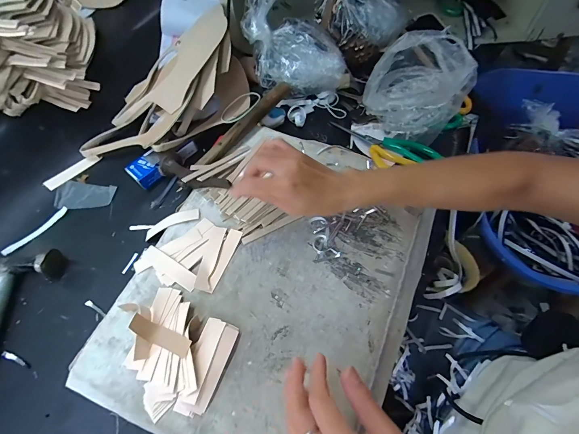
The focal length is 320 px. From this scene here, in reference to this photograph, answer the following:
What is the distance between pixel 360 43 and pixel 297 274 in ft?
1.411

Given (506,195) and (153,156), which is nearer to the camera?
(506,195)

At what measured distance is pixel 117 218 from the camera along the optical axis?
459 millimetres

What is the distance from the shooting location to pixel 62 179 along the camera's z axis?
19.44 inches

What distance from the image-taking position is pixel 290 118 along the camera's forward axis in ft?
1.751

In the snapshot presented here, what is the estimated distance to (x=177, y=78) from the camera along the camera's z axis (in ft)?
1.590

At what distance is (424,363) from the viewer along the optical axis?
0.457m

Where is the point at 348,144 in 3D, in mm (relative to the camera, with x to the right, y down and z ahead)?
(95, -117, 508)

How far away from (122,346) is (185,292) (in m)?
0.084

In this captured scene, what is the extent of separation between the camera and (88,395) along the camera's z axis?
0.325 metres

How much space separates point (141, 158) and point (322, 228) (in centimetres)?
30.1

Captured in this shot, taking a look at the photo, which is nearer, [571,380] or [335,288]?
[571,380]

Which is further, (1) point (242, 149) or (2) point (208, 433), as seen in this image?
(1) point (242, 149)

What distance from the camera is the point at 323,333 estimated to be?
0.340 m

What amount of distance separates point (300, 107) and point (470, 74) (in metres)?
0.251

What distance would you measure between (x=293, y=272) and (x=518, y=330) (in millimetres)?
970

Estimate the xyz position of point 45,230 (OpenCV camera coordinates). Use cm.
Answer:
(-35.1, 2.0, 45.4)

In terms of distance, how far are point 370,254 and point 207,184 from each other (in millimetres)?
231

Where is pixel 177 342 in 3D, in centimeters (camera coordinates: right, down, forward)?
(-11.7, 13.1, 33.0)

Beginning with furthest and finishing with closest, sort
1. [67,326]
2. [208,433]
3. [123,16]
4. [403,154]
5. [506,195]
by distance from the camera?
[123,16]
[403,154]
[67,326]
[506,195]
[208,433]

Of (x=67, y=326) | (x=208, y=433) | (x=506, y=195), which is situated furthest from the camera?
(x=67, y=326)

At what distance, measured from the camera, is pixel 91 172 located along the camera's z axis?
50.7 cm

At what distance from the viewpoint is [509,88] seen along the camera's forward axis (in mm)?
721
